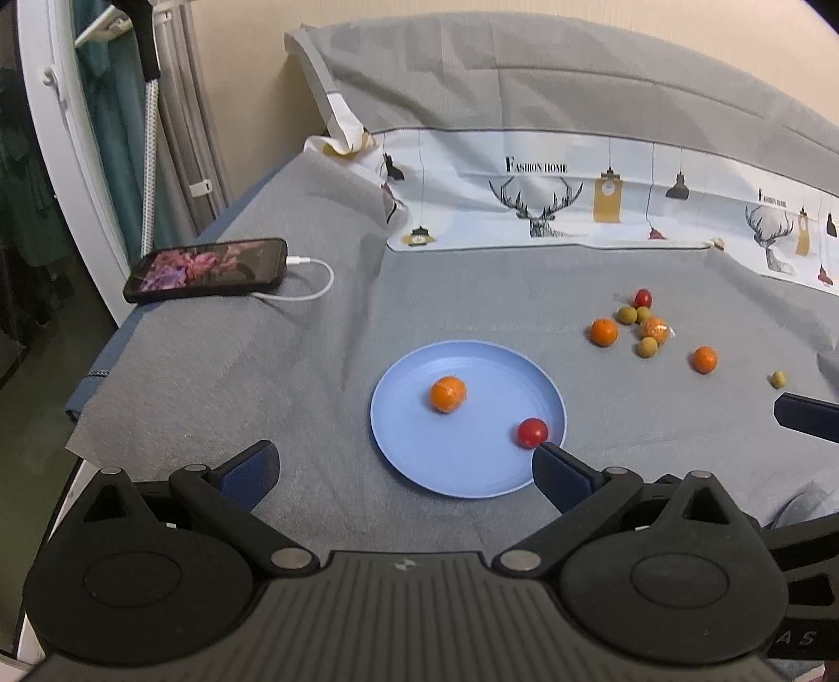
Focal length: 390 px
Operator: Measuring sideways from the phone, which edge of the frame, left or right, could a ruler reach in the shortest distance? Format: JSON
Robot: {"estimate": "left"}
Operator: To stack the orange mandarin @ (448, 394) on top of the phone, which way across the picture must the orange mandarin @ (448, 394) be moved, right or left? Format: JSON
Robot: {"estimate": "left"}
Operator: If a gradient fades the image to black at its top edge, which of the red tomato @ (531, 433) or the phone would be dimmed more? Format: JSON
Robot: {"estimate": "the phone"}
